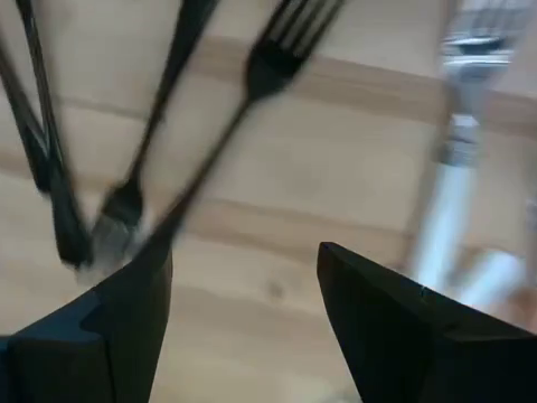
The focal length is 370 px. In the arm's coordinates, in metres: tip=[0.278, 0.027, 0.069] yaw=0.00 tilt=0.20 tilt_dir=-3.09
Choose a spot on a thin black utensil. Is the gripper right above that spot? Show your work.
Thin black utensil: at (115, 228)
Where the gripper would land: (272, 178)
Offset right in the picture ≈ -0.085 m
Offset up in the picture ≈ -0.034 m
Picture right, in the arm's axes = (cos(yaw), sin(yaw)) = (cos(0.00), sin(0.00)) = (1.000, 0.000)
Picture up, in the arm's axes = (-sin(yaw), cos(yaw)) = (0.000, 1.000)
Move = offset right · picture right + offset up · picture up = -0.085 · (1.000, 0.000) + (-0.034) · (0.000, 1.000) = (-0.085, -0.034) m
Goal = tip + move = (0.278, 0.027) + (-0.085, -0.034) = (0.193, -0.007) m
Distance to move = √((-0.085)² + (-0.034)²) = 0.092 m
Lined up (within 0.02 m)? 0.092 ≥ 0.02, so no
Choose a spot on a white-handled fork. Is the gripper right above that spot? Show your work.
White-handled fork: at (488, 24)
Where the gripper would land: (272, 178)
Offset right in the picture ≈ 0.084 m
Offset up in the picture ≈ 0.070 m
Picture right, in the arm's axes = (cos(yaw), sin(yaw)) = (cos(0.00), sin(0.00)) = (1.000, 0.000)
Picture up, in the arm's axes = (-sin(yaw), cos(yaw)) = (0.000, 1.000)
Move = offset right · picture right + offset up · picture up = 0.084 · (1.000, 0.000) + 0.070 · (0.000, 1.000) = (0.084, 0.070) m
Goal = tip + move = (0.278, 0.027) + (0.084, 0.070) = (0.362, 0.097) m
Distance to move = √(0.084² + 0.070²) = 0.109 m
Lined up (within 0.02 m)? 0.109 ≥ 0.02, so no
